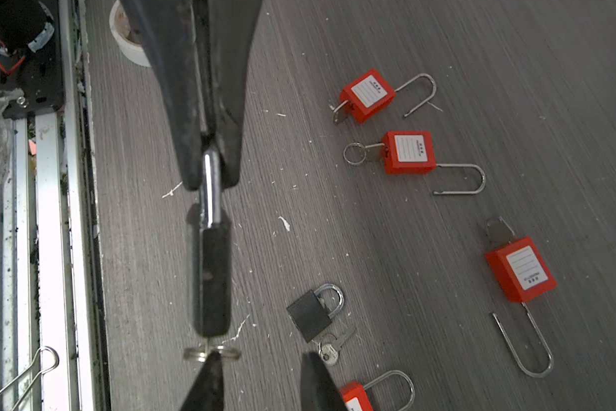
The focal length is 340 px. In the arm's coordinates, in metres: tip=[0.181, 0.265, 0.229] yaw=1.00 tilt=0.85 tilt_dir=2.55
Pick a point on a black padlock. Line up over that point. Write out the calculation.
Black padlock: at (215, 278)
Going straight down, the gripper lands at: (254, 336)
Offset right in the picture ≈ -0.013 m
Offset up in the picture ≈ 0.022 m
Picture right, in the arm's axes = (cos(yaw), sin(yaw)) = (cos(1.00), sin(1.00)) = (0.540, 0.841)
Picture up, in the arm's axes = (-sin(yaw), cos(yaw)) = (-0.841, 0.540)
Move = offset right × picture right + offset up × picture up = -0.013 × (0.540, 0.841) + 0.022 × (-0.841, 0.540) = (-0.026, 0.001) m
Goal = tip + move = (0.181, 0.265) + (-0.026, 0.001) = (0.155, 0.266) m
Length of the move = √((-0.026)² + 0.001²) = 0.026 m
Lined up before the move (within 0.02 m)? 0.026 ≥ 0.02, so no
